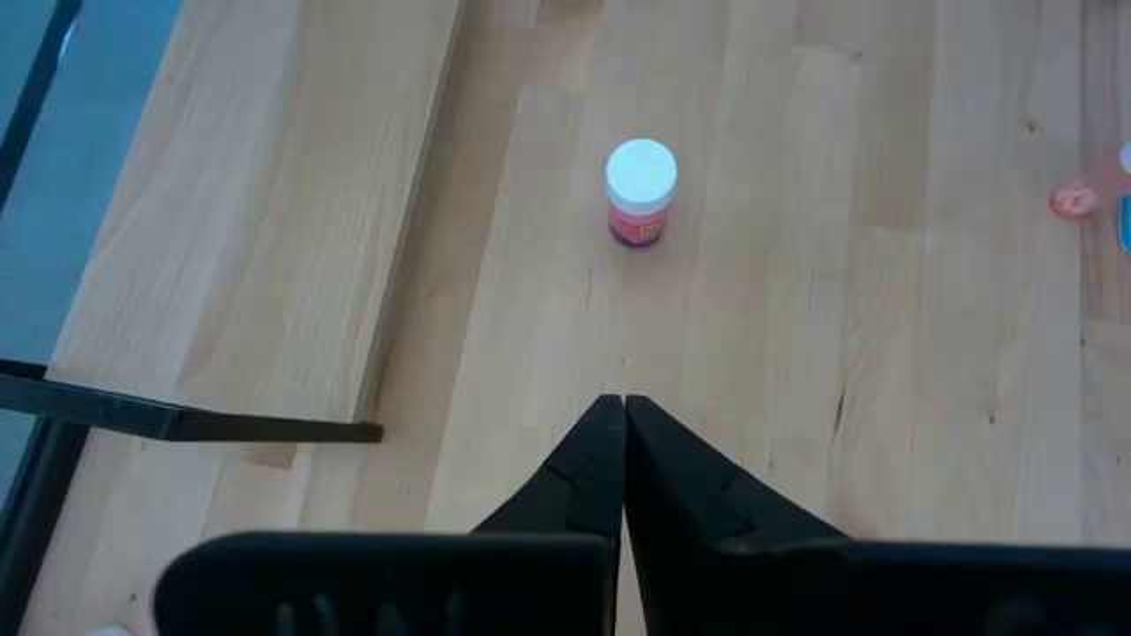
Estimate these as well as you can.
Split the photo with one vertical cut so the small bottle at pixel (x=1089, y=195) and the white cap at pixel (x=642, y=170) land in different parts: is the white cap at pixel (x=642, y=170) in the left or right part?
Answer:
Left
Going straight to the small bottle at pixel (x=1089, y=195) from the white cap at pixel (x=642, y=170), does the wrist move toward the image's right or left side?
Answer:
Right
